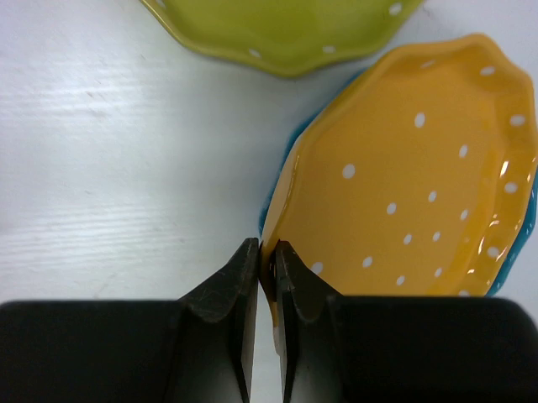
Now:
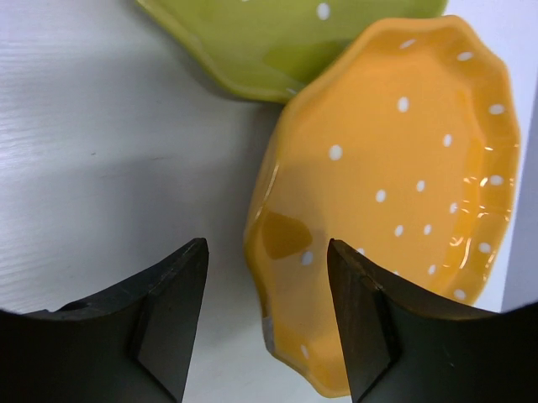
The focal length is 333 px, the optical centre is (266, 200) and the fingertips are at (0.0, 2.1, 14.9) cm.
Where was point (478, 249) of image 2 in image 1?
[486, 254]
